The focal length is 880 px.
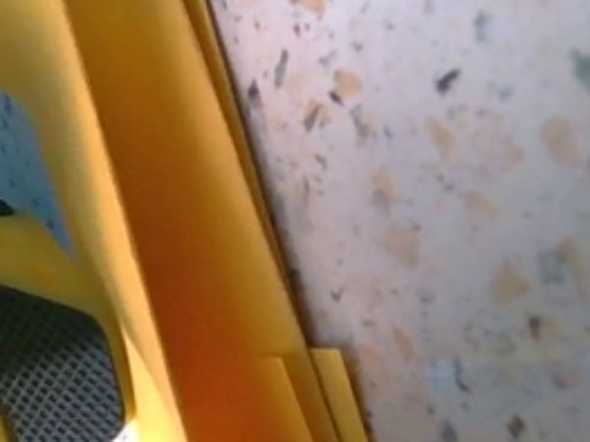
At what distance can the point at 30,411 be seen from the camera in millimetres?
105

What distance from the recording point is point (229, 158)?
0.079 meters

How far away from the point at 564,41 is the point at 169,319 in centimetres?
5.0

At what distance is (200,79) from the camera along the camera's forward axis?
0.079m

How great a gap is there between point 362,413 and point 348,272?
0.013 m

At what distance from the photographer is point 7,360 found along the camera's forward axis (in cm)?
10.4

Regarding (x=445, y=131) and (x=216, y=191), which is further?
(x=216, y=191)

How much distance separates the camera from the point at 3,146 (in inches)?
5.79

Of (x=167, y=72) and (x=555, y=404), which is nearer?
(x=555, y=404)

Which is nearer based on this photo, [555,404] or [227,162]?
[555,404]

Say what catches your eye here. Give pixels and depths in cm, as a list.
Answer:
- paper [43,21]: 9.1 cm

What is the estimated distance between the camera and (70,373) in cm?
10.1

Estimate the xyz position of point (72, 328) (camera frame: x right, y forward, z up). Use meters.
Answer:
(-0.026, 0.100, -0.013)

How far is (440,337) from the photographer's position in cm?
6.3

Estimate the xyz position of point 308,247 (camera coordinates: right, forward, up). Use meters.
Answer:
(0.001, 0.075, -0.002)

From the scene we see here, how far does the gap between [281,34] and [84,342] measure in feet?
0.156

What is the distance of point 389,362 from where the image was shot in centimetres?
6.9
